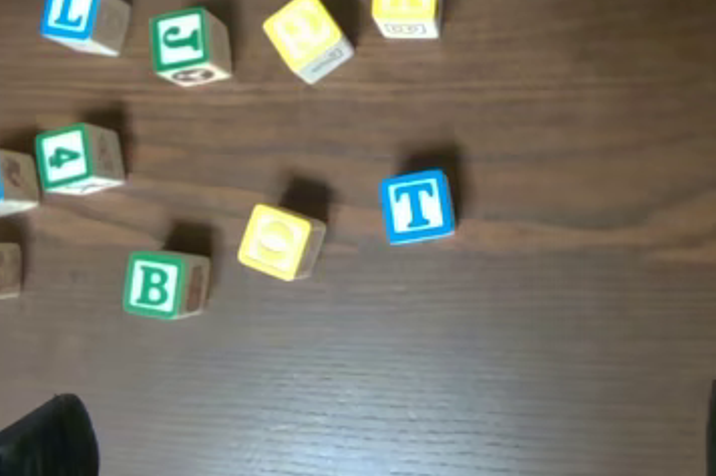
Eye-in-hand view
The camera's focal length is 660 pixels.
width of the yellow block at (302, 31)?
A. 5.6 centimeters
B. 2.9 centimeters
B. 2.9 centimeters
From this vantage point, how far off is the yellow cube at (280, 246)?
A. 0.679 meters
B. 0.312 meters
B. 0.312 meters
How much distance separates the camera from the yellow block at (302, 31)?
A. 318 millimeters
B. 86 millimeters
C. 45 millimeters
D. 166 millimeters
A. 318 millimeters
